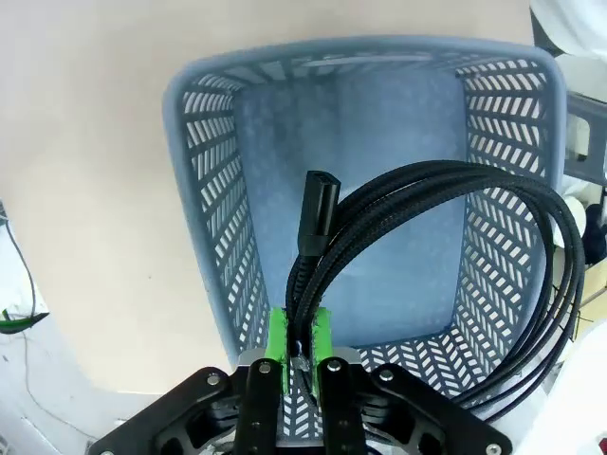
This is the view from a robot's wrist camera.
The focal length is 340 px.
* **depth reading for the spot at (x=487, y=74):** 20.8 cm
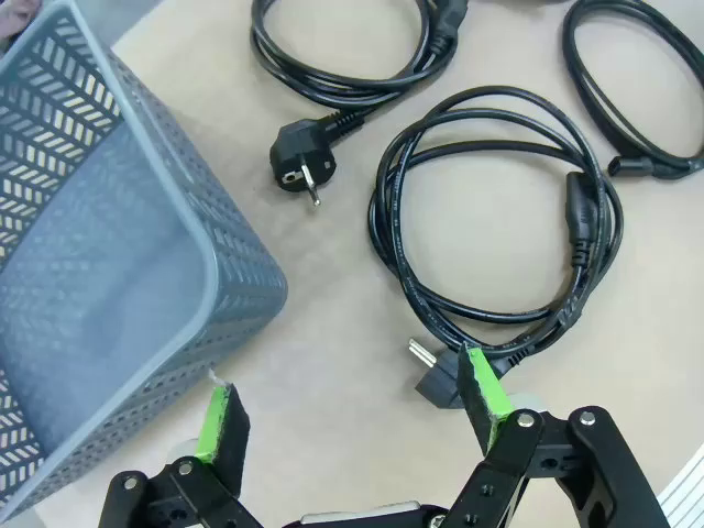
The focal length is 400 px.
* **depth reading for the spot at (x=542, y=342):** 21.6 cm
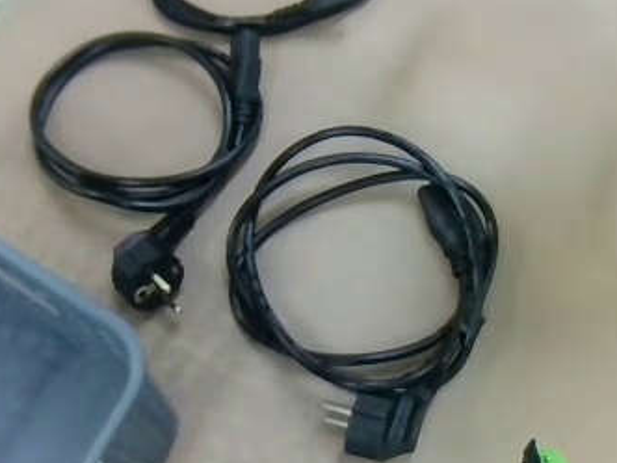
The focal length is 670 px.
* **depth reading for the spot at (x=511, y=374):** 36.8 cm
